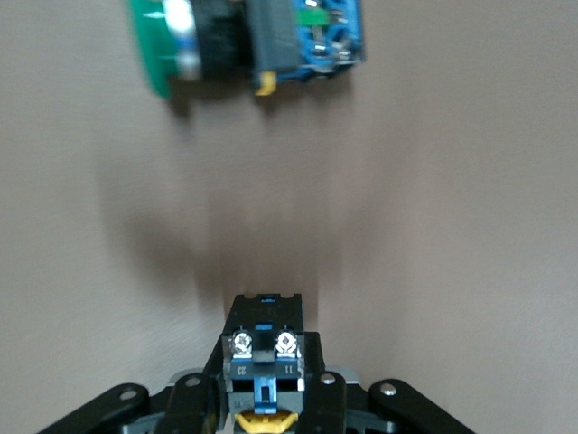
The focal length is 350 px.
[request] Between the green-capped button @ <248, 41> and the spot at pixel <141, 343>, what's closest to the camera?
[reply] the green-capped button @ <248, 41>
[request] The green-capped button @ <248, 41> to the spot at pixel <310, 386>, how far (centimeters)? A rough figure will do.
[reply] 12cm
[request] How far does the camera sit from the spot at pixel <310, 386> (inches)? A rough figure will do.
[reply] 4in
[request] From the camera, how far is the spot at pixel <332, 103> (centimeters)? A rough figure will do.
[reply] 15cm
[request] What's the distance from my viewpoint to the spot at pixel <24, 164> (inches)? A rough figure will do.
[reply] 5in
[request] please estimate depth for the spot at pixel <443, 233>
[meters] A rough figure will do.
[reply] 0.18m
